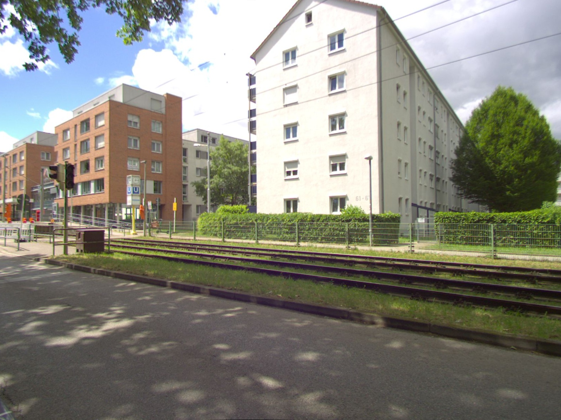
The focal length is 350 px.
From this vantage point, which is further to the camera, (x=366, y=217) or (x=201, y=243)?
(x=201, y=243)

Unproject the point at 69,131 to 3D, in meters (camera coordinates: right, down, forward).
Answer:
(-31.78, -11.50, 50.28)

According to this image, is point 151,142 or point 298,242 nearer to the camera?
point 298,242

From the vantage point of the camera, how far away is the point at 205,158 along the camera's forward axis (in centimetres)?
5616

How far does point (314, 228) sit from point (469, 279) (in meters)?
9.54

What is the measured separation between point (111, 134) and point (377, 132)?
33983mm

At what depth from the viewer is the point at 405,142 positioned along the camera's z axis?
91.7 ft

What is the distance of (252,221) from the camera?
20.1 m

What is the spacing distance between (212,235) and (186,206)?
32.8 m

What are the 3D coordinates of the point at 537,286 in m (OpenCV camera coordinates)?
(5.28, 1.54, 7.66)

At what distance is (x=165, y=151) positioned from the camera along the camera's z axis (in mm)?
48526

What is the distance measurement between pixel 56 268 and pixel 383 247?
11.7 metres

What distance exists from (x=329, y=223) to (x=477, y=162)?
83.0 ft

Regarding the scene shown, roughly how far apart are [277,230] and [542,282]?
34.6 feet

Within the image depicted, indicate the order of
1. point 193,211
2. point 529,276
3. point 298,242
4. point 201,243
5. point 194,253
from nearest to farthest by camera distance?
point 529,276 → point 194,253 → point 298,242 → point 201,243 → point 193,211

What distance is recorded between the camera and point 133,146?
148 ft

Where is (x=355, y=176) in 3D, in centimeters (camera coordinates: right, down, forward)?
(486, -215, 2342)

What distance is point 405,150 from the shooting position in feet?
91.4

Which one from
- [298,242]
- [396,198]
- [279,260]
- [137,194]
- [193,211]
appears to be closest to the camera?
[279,260]

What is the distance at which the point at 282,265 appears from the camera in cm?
1058

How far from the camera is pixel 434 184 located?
3651cm

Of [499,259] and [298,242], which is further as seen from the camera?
[298,242]

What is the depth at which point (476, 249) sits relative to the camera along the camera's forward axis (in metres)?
13.8
